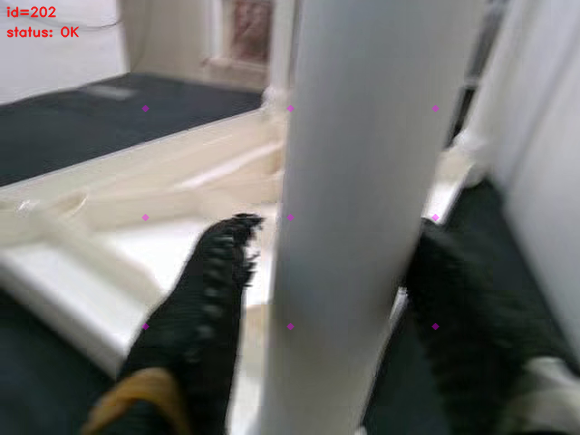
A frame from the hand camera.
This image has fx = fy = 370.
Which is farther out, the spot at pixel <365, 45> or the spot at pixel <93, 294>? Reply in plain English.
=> I think the spot at pixel <93, 294>.
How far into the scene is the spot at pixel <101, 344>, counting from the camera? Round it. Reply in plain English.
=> The spot at pixel <101, 344> sits about 20 cm away.
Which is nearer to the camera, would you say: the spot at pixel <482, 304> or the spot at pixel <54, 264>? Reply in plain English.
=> I'd say the spot at pixel <482, 304>.
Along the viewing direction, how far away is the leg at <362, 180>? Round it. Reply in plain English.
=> About 7 cm.
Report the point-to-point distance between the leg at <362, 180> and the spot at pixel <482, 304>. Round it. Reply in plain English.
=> Looks like 3 cm.
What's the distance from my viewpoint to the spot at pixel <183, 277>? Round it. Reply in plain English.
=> Close to 7 cm.
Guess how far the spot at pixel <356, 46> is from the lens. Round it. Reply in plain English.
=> I'd estimate 6 cm.
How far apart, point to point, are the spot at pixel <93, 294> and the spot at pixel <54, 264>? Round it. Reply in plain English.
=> That's roughly 5 cm.
